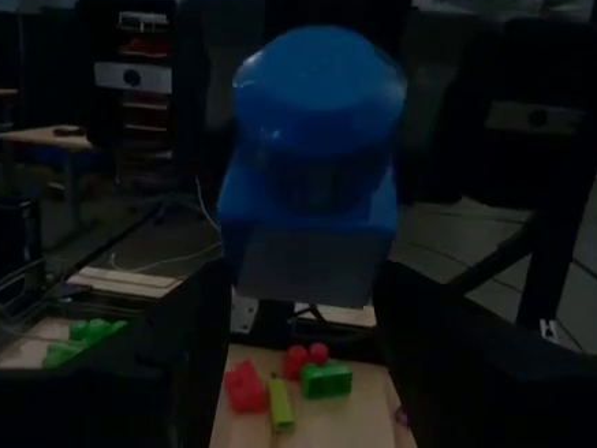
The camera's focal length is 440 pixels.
How wide is the chunky green block seen at (327, 380) where the fingers would close on it (meters)?
~0.042 metres
What is the maximum extent of the chunky green block seen at (327, 380) (meters)?
~0.066 metres
please estimate depth for the small plastic toy brick seen at (282, 407)
(Unit: meters)
~0.525 metres
